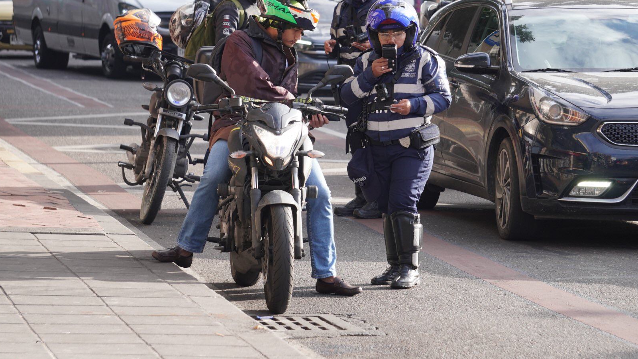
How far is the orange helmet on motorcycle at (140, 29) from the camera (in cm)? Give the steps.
Opposite edges: (113, 22), (160, 22)
Real size ≈ 33.1 cm
Size in the image = 160 − 113 = 47 px
Focal length ≈ 2580 px
Depth = focal length × real size ÷ size in the image = 2580 × 33.1 ÷ 47 = 1817.0 cm
